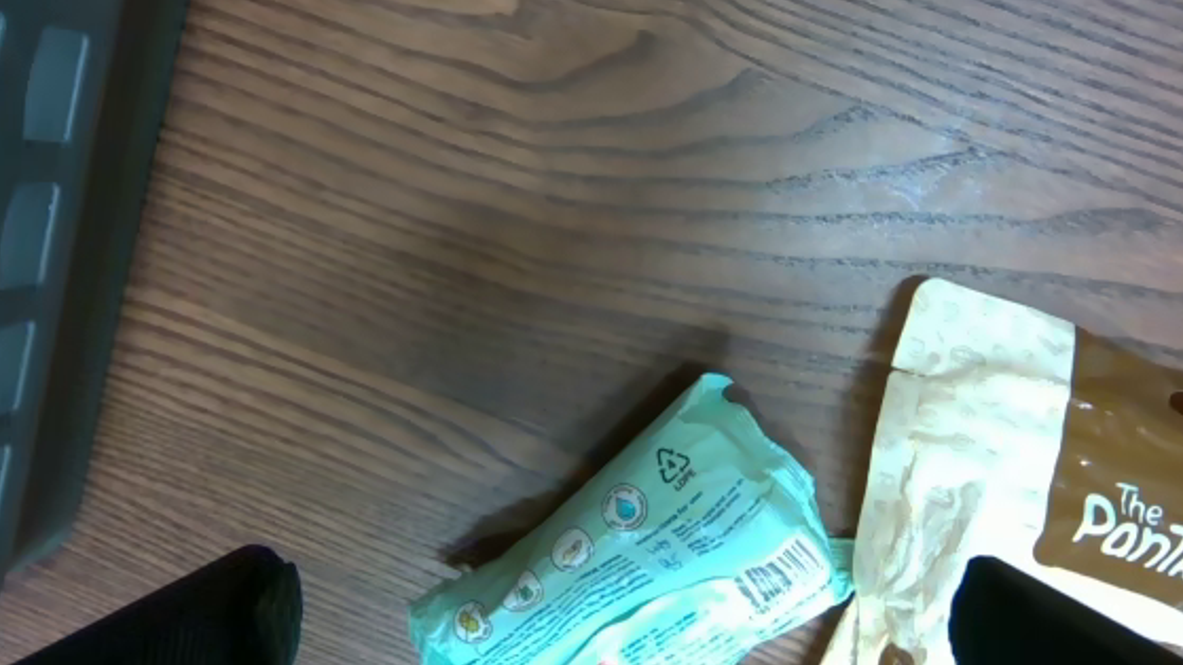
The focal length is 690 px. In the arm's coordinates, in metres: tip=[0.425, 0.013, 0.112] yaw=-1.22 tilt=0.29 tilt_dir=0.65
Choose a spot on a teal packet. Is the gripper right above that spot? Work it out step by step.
Teal packet: at (635, 579)
Going straight down, the gripper lands at: (647, 387)
Gap right in the image ≈ -0.001 m
Gap up in the image ≈ -0.049 m
Image right, in the arm's axes = (cos(yaw), sin(yaw)) = (cos(-1.22), sin(-1.22)) = (0.344, -0.939)
Image up, in the arm's axes = (-sin(yaw), cos(yaw)) = (0.939, 0.344)
Move = gap right × image right + gap up × image up = -0.001 × (0.344, -0.939) + (-0.049) × (0.939, 0.344) = (-0.046, -0.016) m
New position = tip + move = (0.425, 0.013) + (-0.046, -0.016) = (0.379, -0.003) m
Distance to move = √((-0.046)² + (-0.016)²) = 0.049 m
Lined up (within 0.02 m)? 0.049 ≥ 0.02, so no
